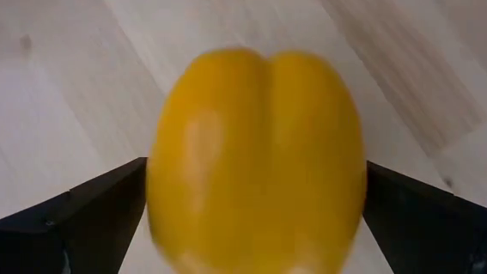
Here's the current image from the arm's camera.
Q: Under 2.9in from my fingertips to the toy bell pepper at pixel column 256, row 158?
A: yes
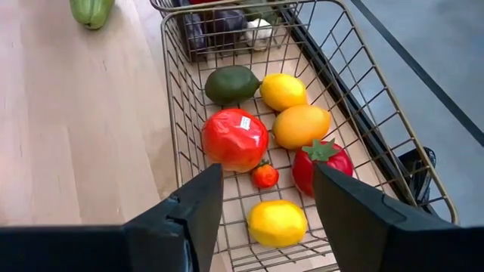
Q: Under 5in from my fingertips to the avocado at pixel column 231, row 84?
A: no
